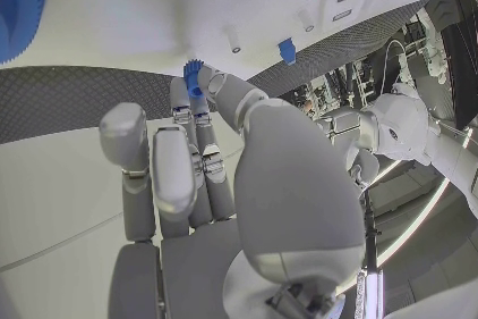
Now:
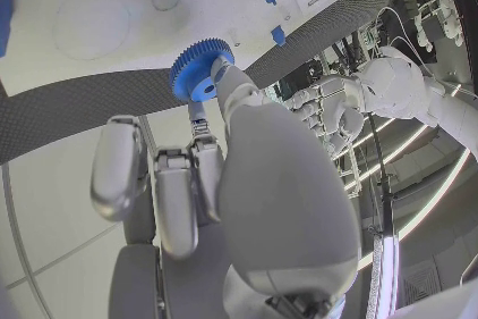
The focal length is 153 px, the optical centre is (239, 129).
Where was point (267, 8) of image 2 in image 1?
[288, 6]
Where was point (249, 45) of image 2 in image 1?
[250, 56]
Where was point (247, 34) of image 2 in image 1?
[251, 39]
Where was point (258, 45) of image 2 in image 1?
[260, 59]
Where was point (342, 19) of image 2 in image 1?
[348, 47]
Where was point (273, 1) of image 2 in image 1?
out of view
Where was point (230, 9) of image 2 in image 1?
out of view
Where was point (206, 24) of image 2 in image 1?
[195, 3]
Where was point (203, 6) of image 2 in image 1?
out of view
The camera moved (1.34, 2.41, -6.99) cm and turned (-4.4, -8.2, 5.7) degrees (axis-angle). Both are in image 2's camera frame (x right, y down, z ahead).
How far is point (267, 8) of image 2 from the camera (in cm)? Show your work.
Match in image 1: (288, 6)
Lens distortion: too large to triangulate
Depth ≈ 17.0 cm
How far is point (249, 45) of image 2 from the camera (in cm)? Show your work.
Match in image 1: (250, 56)
Lens distortion: too large to triangulate
Depth ≈ 24.8 cm
